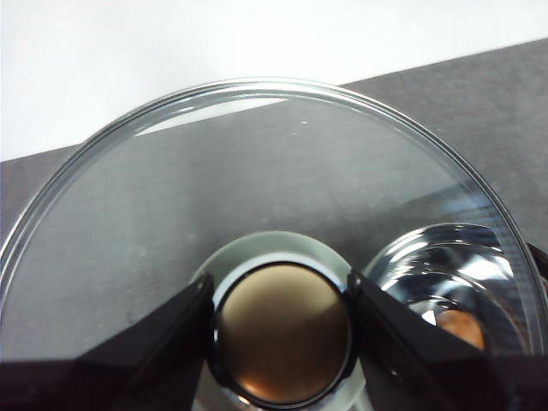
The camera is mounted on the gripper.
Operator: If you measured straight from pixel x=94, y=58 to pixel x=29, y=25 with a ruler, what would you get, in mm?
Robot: Roughly 126 millimetres.
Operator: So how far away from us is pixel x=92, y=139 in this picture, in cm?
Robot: 16.0 centimetres from the camera.
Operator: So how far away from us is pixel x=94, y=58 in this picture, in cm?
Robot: Looks like 59.2 centimetres.
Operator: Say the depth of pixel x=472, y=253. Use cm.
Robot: Approximately 41.5 centimetres.
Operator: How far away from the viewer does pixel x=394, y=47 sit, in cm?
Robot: Somewhere near 64.0 centimetres.
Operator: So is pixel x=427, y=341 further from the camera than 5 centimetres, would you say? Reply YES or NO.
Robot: YES
